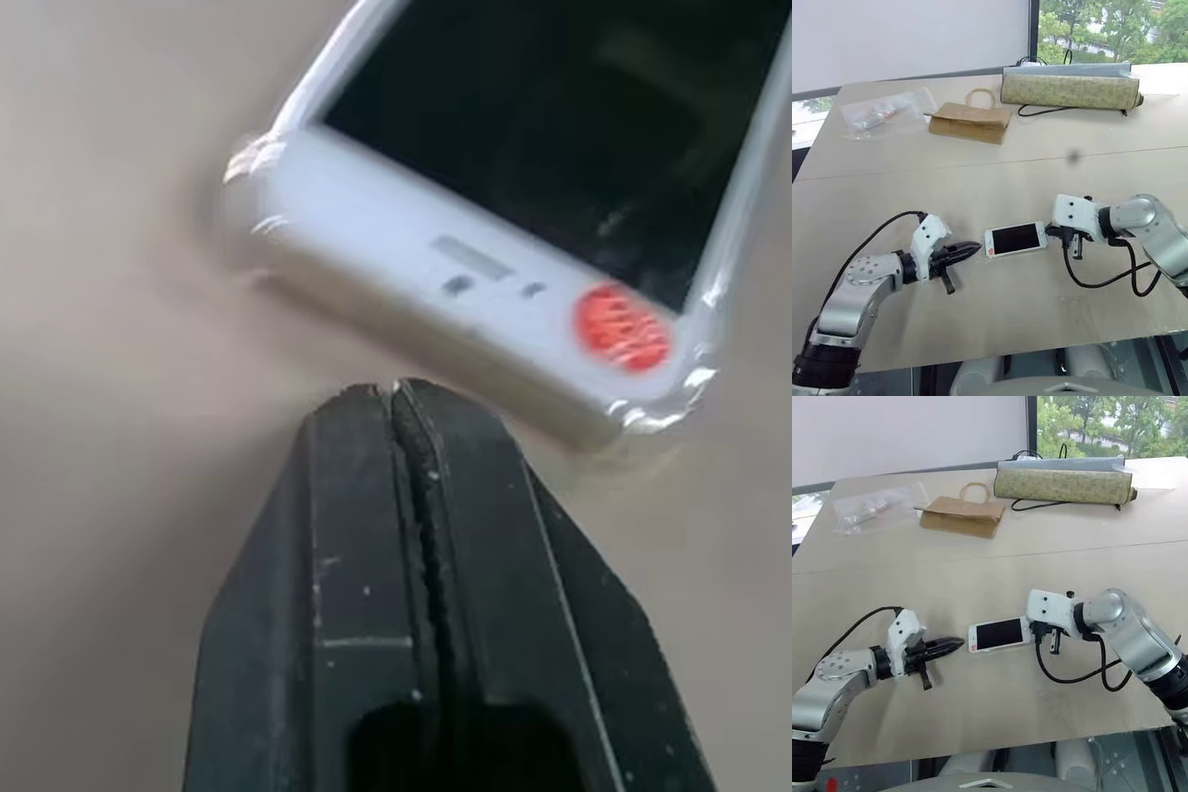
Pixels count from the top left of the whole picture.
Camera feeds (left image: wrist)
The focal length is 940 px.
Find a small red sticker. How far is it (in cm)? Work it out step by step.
Location: (622, 323)
Edge pixels: (575, 306), (670, 354)
Size in the image = sqrt((670 - 575)^2 + (354 - 306)^2) = 106 px
Physical size: about 1.2 cm
Distance = focal length * physical size / size in the image = 940 * 1.2 / 106 = 10.6 cm
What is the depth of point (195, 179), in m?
0.117
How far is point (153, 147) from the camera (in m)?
0.118
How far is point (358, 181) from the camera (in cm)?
11.2
